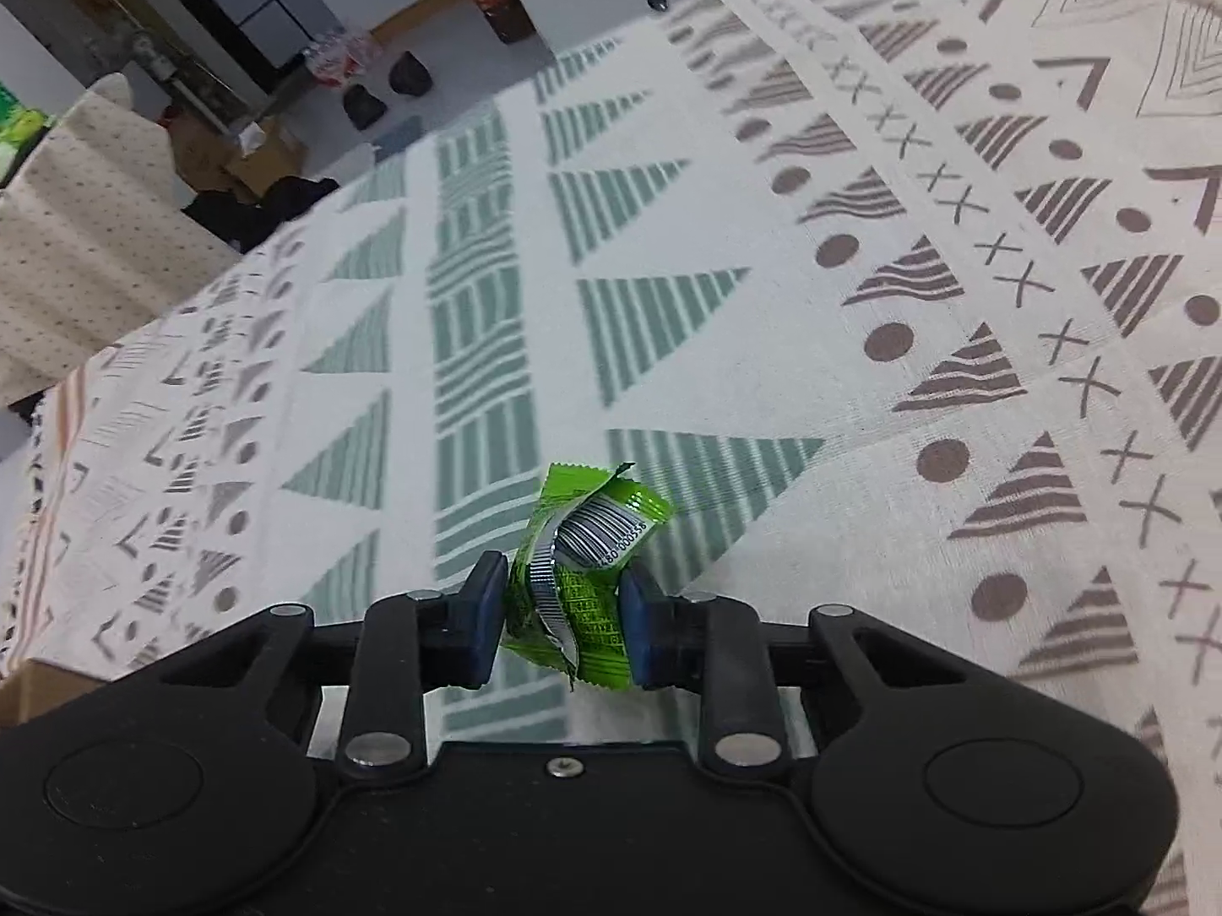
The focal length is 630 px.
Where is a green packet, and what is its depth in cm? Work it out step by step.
Pixel: (590, 517)
Edges: (559, 670), (608, 470)
Apparent size = √((608 - 559)² + (670 - 470)²) = 206 px
True size ≈ 4.8 cm
Distance = focal length · true size / apparent size = 630 · 4.8 / 206 = 14.7 cm
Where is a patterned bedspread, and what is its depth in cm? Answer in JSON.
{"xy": [863, 239], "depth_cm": 21.6}
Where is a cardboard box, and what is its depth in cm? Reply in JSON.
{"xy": [281, 154], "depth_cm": 170.8}
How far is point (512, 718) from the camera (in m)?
0.192
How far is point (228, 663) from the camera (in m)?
0.076
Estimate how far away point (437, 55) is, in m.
1.794
